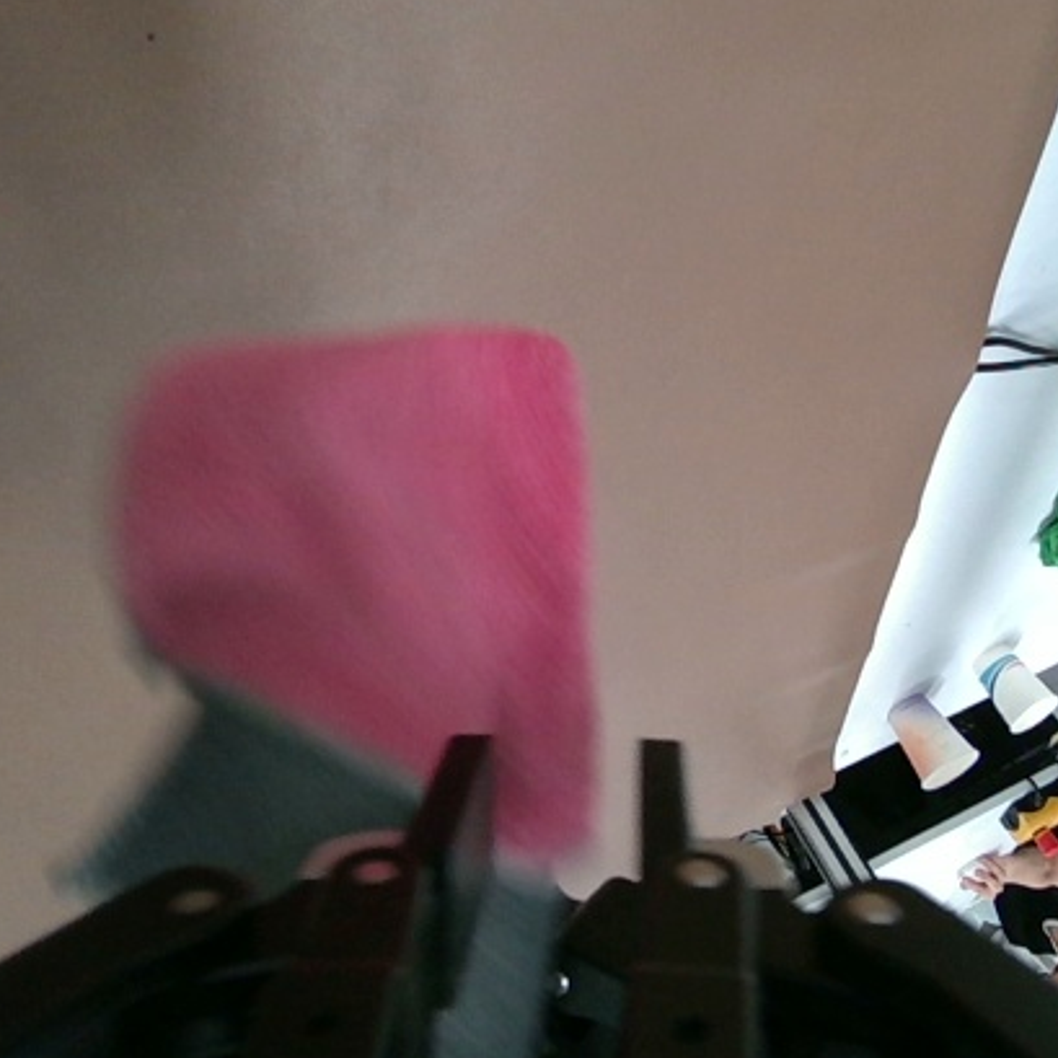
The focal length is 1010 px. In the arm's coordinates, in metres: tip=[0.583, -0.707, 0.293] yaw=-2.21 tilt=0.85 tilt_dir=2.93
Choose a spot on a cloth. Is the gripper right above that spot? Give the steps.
Cloth: pixel (350, 523)
Where the gripper would land: (428, 525)
Gap right in the picture ≈ -0.013 m
Gap up in the picture ≈ -0.009 m
Picture right, in the arm's axes = (cos(yaw), sin(yaw)) = (cos(-2.21), sin(-2.21)) = (-0.597, -0.803)
Picture up, in the arm's axes = (-sin(yaw), cos(yaw)) = (0.803, -0.597)
Move = gap right × picture right + gap up × picture up = -0.013 × (-0.597, -0.803) + (-0.009) × (0.803, -0.597) = (0.001, 0.016) m
New position = tip + move = (0.583, -0.707) + (0.001, 0.016) = (0.584, -0.691) m
Distance to move = √(0.001² + 0.016²) = 0.016 m
Lined up (within 0.02 m)? 0.016 < 0.02, so yes
